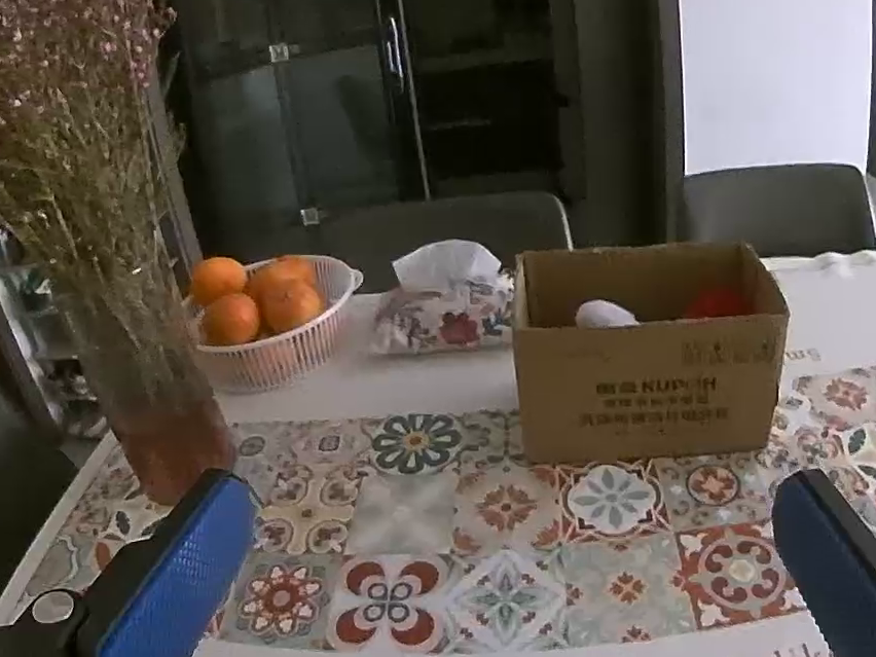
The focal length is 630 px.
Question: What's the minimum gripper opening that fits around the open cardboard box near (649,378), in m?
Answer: approximately 0.232 metres

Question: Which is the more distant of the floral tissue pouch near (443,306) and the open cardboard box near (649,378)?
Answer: the floral tissue pouch

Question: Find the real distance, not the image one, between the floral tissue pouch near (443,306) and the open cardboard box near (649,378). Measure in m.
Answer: approximately 0.315 metres

